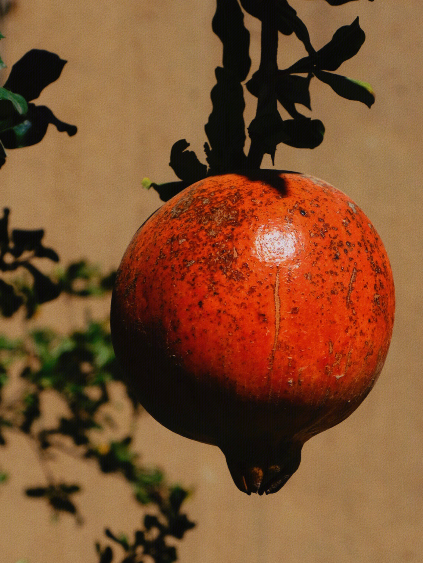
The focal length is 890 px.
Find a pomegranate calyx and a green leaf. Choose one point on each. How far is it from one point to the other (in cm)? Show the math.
Pomegranate calyx: at (264, 468), depth ~ 28.8 cm
Green leaf: at (348, 87), depth ~ 29.2 cm
Gap in the image plane ~ 12.7 cm
Depth gap = 29.2 - 28.8 = 0.4 cm
Straight-line distance = sqrt(gap in the image plane**2 + depth gap**2) = sqrt(12.7**2 + 0.4**2) = 12.7 cm
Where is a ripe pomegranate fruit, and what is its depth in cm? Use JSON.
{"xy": [253, 316], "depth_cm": 25.9}
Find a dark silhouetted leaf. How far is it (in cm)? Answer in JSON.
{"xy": [226, 124], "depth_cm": 30.6}
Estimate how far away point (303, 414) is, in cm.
27.2
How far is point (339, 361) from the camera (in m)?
0.266
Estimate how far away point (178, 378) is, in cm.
26.9
